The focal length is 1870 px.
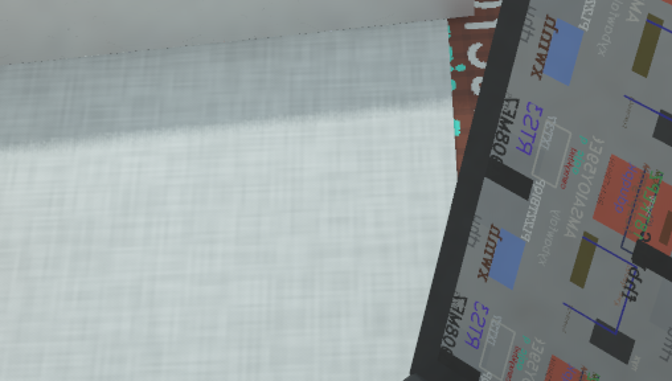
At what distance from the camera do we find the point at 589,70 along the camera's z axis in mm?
516

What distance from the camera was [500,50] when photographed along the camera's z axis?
535 mm

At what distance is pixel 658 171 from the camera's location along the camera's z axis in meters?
0.511

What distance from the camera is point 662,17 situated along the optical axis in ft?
1.628

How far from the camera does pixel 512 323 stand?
0.561 metres

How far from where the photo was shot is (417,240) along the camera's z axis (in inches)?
25.54

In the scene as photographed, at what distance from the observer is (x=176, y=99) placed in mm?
704

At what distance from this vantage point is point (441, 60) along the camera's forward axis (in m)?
0.711

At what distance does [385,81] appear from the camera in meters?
0.705
